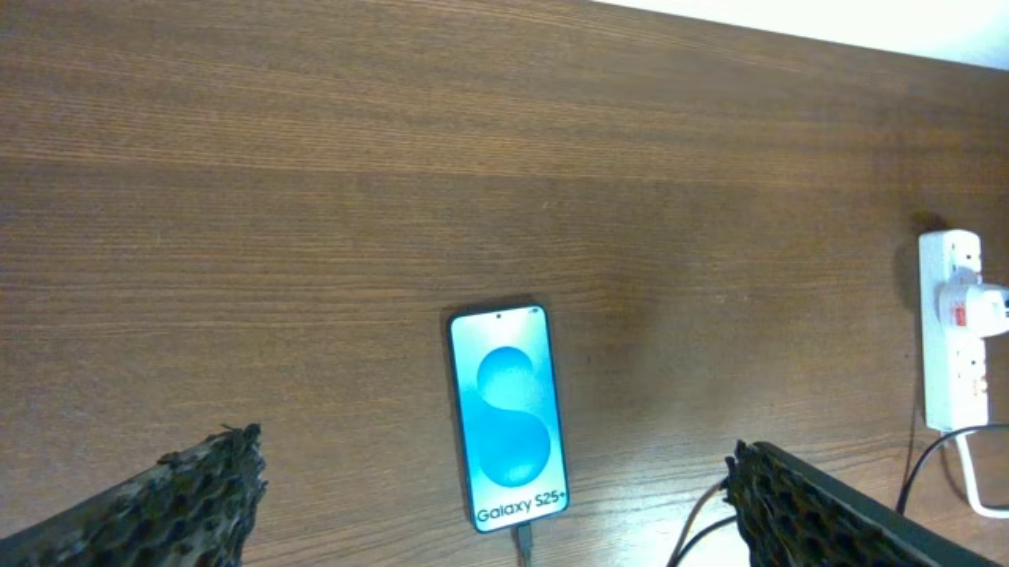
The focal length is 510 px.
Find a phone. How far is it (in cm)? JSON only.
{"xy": [498, 337], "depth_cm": 37.1}
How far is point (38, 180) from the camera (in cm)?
29.4
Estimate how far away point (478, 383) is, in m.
0.366
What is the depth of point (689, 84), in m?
0.448
